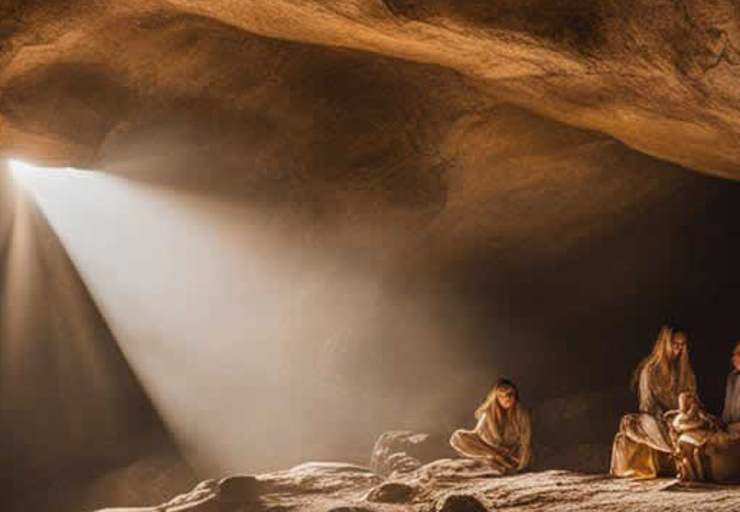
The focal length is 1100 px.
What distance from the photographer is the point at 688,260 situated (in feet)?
46.6

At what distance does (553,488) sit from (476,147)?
4.26 meters

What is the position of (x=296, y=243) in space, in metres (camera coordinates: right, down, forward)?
(-0.80, -0.14, 12.10)

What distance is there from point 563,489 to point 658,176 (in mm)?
5699

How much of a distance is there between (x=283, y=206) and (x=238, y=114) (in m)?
1.28

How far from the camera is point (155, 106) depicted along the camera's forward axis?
1040cm

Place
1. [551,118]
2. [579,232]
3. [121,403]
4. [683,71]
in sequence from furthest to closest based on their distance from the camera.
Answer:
[121,403]
[579,232]
[551,118]
[683,71]

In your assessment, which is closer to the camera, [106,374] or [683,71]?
[683,71]

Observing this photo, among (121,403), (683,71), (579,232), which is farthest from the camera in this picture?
(121,403)

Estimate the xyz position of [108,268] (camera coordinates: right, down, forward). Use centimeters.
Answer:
(-359, 19, 1538)

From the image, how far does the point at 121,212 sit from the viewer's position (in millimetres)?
13815

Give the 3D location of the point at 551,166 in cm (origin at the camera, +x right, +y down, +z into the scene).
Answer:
(187, -92, 1124)

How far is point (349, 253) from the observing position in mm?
12457

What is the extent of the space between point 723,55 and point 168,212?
24.5 feet

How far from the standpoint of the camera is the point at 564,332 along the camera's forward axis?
1418cm

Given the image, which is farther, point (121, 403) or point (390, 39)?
point (121, 403)

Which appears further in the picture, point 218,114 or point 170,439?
point 170,439

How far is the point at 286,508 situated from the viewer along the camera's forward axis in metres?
8.22

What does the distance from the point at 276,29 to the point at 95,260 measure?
317 inches

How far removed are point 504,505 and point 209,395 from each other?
806 cm

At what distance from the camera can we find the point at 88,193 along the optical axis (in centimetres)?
1417

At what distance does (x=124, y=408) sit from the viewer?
15762 mm

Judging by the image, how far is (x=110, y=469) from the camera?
15126mm
